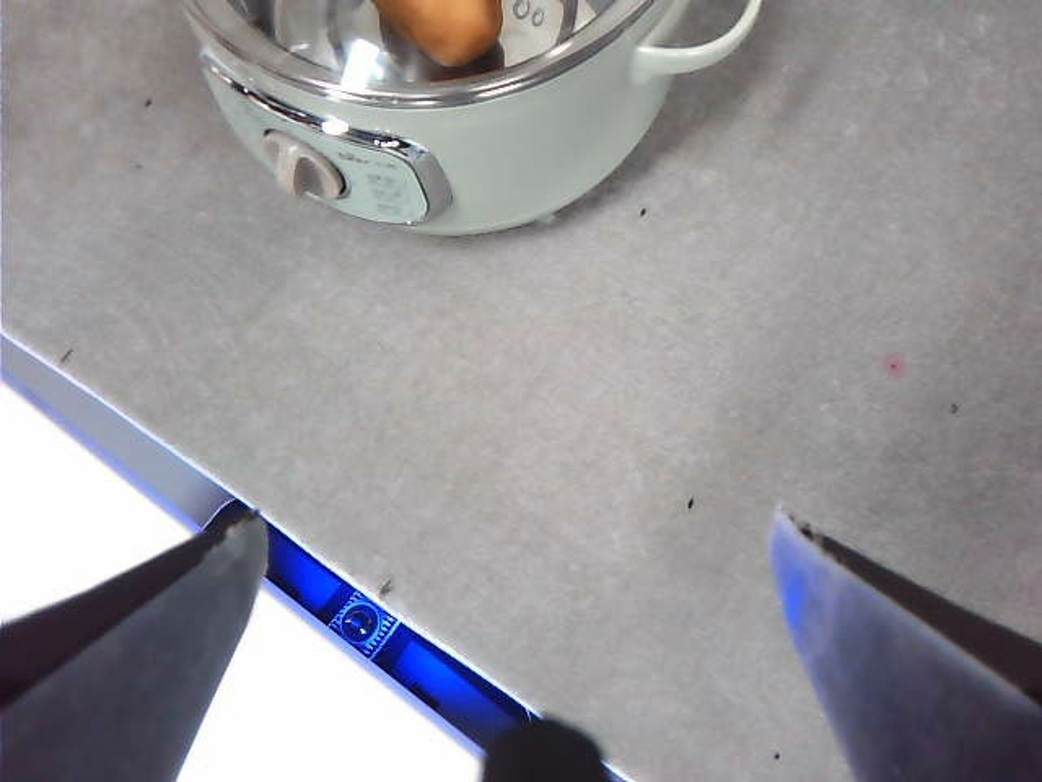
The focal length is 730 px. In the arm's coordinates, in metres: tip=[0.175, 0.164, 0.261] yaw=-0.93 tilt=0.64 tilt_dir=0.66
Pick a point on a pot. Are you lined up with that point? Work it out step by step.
Pot: pixel (375, 131)
Spot straight below the gripper: (535, 570)
Error right in the image ≈ -0.066 m
Error up in the image ≈ 0.172 m
Image right, in the arm's axes = (cos(yaw), sin(yaw)) = (cos(-0.93), sin(-0.93)) = (0.598, -0.802)
Image up, in the arm's axes = (-sin(yaw), cos(yaw)) = (0.802, 0.598)
Move = error right · image right + error up · image up = -0.066 · (0.598, -0.802) + 0.172 · (0.802, 0.598) = (0.098, 0.156) m
Target = tip + move = (0.175, 0.164) + (0.098, 0.156) = (0.273, 0.320) m
Distance to move = √(0.098² + 0.156²) = 0.184 m
Lined up (within 0.02 m)? 0.184 ≥ 0.02, so no
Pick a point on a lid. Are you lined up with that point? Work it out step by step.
Lid: pixel (331, 48)
Spot straight below the gripper: (535, 570)
Error right in the image ≈ -0.112 m
Error up in the image ≈ 0.272 m
Image right, in the arm's axes = (cos(yaw), sin(yaw)) = (cos(-0.93), sin(-0.93)) = (0.598, -0.802)
Image up, in the arm's axes = (-sin(yaw), cos(yaw)) = (0.802, 0.598)
Move = error right · image right + error up · image up = -0.112 · (0.598, -0.802) + 0.272 · (0.802, 0.598) = (0.151, 0.252) m
Target = tip + move = (0.175, 0.164) + (0.151, 0.252) = (0.326, 0.416) m
Distance to move = √(0.151² + 0.252²) = 0.294 m
Lined up (within 0.02 m)? 0.294 ≥ 0.02, so no
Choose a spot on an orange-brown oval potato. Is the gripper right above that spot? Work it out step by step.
Orange-brown oval potato: pixel (453, 31)
Spot straight below the gripper: (535, 570)
Error right in the image ≈ -0.040 m
Error up in the image ≈ 0.243 m
Image right, in the arm's axes = (cos(yaw), sin(yaw)) = (cos(-0.93), sin(-0.93)) = (0.598, -0.802)
Image up, in the arm's axes = (-sin(yaw), cos(yaw)) = (0.802, 0.598)
Move = error right · image right + error up · image up = -0.040 · (0.598, -0.802) + 0.243 · (0.802, 0.598) = (0.171, 0.177) m
Target = tip + move = (0.175, 0.164) + (0.171, 0.177) = (0.346, 0.341) m
Distance to move = √(0.171² + 0.177²) = 0.246 m
Lined up (within 0.02 m)? 0.246 ≥ 0.02, so no
